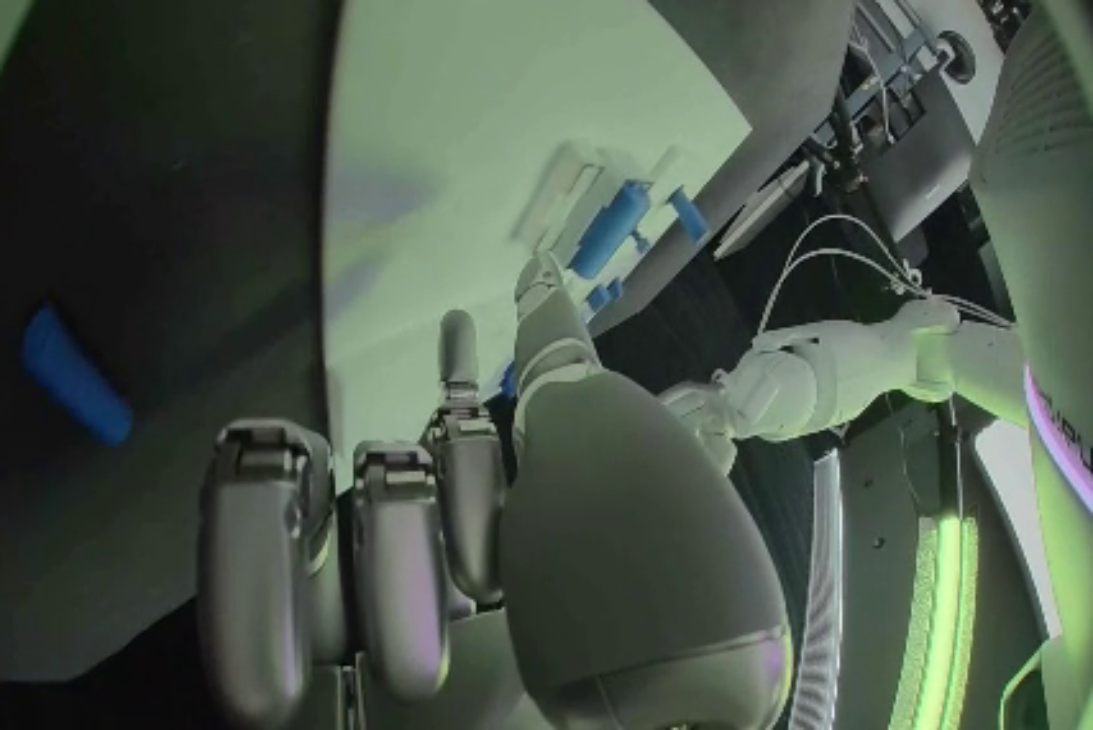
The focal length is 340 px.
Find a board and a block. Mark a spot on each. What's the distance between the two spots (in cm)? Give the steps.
Board: pixel (490, 24), depth ~ 7.9 cm
Block: pixel (602, 224), depth ~ 19.2 cm
Gap in the image plane ~ 5.5 cm
Depth gap = 19.2 - 7.9 = 11.3 cm
Straight-line distance = sqrt(gap in the image plane**2 + depth gap**2) = sqrt(5.5**2 + 11.3**2) = 12.6 cm
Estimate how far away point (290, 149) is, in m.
0.074
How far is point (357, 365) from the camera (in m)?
0.182
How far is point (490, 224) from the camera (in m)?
0.166
